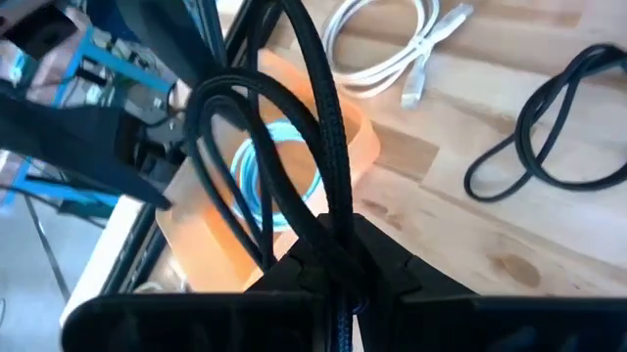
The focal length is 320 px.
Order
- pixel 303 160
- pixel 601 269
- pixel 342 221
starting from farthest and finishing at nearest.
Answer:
pixel 303 160 → pixel 601 269 → pixel 342 221

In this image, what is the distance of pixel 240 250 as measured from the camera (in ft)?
1.34

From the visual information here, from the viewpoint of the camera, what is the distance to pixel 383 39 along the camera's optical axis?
365 mm

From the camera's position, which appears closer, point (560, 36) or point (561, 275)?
point (561, 275)

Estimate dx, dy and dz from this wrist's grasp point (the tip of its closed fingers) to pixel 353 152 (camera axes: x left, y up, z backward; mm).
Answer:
(-24, 44, -179)

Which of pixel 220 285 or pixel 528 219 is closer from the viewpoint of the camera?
pixel 528 219

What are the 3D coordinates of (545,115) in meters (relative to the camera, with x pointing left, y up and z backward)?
(-0.191, 0.053, -0.262)

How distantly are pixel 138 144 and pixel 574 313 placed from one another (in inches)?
18.48

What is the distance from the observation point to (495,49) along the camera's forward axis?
29.5 cm

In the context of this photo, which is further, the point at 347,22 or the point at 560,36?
the point at 347,22

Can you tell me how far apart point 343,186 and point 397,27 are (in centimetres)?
33.7

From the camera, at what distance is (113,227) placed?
605 mm

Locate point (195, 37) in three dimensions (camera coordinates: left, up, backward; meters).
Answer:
(0.042, 0.050, -0.111)

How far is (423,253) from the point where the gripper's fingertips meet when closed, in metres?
0.20

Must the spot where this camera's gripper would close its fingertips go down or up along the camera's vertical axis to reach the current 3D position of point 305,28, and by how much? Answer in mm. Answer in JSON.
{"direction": "up", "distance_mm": 60}

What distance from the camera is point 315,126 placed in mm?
85

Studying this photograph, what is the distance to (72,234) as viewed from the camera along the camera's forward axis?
2.63m

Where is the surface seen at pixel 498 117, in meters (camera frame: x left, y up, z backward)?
(-0.163, 0.055, -0.281)

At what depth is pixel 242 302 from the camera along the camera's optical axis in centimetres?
3.5

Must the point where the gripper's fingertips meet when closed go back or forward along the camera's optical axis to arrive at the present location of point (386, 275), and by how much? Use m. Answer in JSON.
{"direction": "back", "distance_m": 0.044}

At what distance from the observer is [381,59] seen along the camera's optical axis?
0.36m

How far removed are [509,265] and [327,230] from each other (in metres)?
0.23

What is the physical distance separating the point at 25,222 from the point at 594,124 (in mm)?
4463

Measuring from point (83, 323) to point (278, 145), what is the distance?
38.5 cm

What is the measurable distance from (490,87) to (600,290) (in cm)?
18.1

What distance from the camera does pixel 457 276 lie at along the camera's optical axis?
26.9 cm

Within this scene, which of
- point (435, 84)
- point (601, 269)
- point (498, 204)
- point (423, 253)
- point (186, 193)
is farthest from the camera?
point (186, 193)
